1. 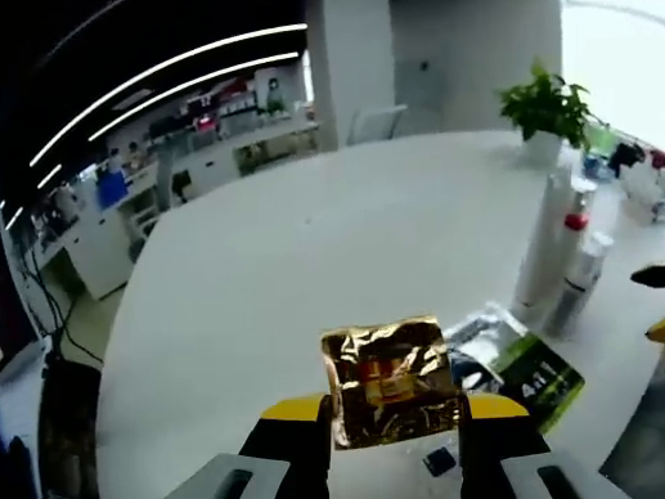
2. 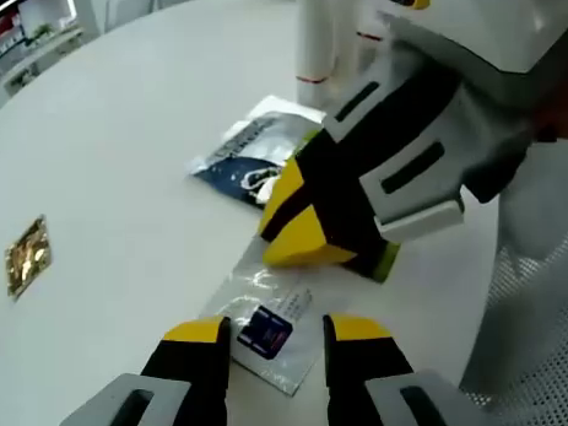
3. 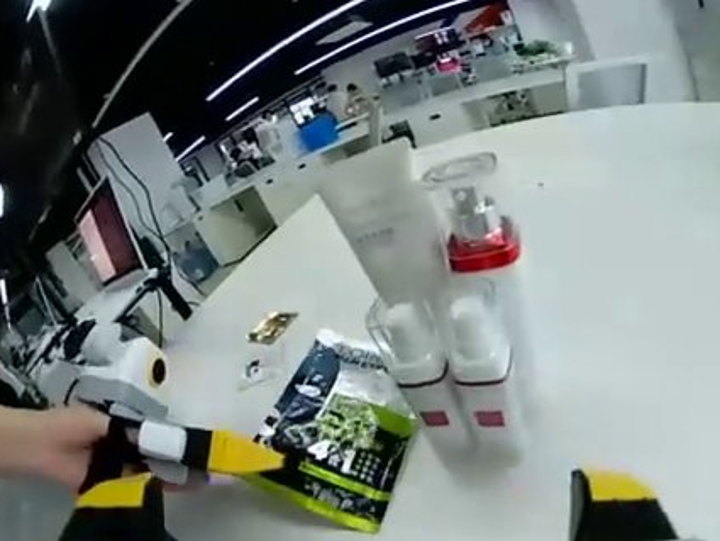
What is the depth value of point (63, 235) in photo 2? 15cm
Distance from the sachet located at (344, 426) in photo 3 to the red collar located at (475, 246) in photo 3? 16cm
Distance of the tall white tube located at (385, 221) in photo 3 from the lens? 19cm
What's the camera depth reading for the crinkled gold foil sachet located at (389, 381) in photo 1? 11cm
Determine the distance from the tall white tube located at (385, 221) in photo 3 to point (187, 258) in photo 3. 420cm
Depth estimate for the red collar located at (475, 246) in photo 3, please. 17cm
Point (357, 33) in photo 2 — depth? 16cm
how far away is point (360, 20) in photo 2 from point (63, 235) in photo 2 29cm
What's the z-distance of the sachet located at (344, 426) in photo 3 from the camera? 24cm
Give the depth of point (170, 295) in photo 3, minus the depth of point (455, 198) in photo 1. 30cm
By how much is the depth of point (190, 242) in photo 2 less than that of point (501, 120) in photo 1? 187cm
